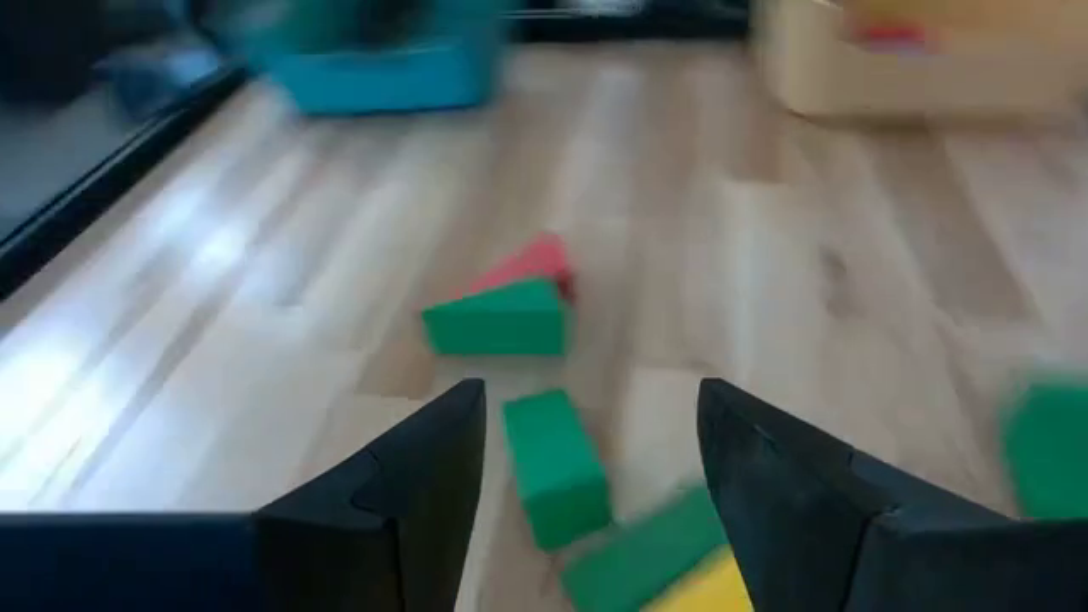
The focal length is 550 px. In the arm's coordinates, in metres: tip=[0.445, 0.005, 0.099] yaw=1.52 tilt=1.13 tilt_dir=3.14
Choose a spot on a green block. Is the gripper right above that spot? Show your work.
Green block: pixel (551, 463)
Spot straight below the gripper: (608, 576)
Gap right in the image ≈ -0.017 m
Gap up in the image ≈ 0.037 m
Image right, in the arm's axes = (cos(yaw), sin(yaw)) = (cos(1.52), sin(1.52)) = (0.051, 0.999)
Image up, in the arm's axes = (-sin(yaw), cos(yaw)) = (-0.999, 0.051)
Move = gap right * image right + gap up * image up = -0.017 * (0.051, 0.999) + 0.037 * (-0.999, 0.051) = (-0.038, -0.015) m
Target = tip + move = (0.445, 0.005) + (-0.038, -0.015) = (0.407, -0.010) m
Distance to move = sqrt((-0.038)^2 + (-0.015)^2) = 0.041 m
Lined up (within 0.02 m)? 0.041 >= 0.02, so no
